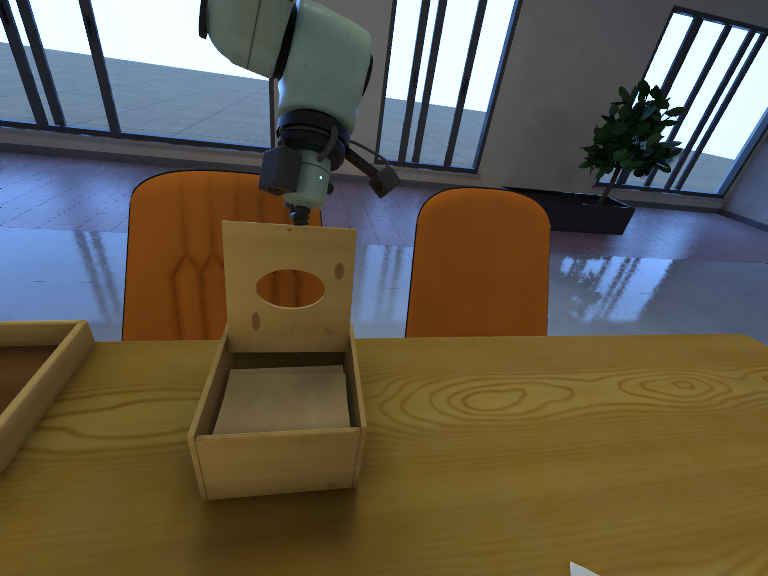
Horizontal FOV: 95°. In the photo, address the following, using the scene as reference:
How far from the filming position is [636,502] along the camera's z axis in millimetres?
310

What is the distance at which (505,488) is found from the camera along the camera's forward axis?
30.5cm

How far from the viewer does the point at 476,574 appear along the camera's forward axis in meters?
0.248

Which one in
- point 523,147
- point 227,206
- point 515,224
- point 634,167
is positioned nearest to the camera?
point 227,206

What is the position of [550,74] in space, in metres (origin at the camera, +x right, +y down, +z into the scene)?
(1.755, -2.251, 3.703)

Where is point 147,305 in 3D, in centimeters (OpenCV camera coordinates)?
(-44.2, 3.3, 65.7)

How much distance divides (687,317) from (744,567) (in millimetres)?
2557

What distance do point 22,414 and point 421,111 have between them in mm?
4008

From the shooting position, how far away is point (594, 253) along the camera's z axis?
300.4cm

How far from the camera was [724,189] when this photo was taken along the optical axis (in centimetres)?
493.6

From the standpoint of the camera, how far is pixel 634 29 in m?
3.620

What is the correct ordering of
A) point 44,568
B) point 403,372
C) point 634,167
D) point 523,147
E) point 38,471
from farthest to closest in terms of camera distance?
point 523,147 > point 634,167 > point 403,372 > point 38,471 > point 44,568

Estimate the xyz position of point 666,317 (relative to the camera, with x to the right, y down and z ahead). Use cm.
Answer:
(176.5, 18.4, 219.5)

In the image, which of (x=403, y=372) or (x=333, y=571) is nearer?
(x=333, y=571)

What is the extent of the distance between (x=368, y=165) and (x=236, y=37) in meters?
0.155

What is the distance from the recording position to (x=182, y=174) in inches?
25.64

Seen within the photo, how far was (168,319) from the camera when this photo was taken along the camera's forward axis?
683mm

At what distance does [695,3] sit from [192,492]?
5.620 meters

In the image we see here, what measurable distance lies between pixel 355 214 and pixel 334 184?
89.4cm

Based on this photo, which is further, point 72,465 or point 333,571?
point 72,465

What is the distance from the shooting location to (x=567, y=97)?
385.9 cm

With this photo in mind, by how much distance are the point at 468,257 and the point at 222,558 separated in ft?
2.410

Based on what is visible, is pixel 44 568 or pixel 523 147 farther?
pixel 523 147
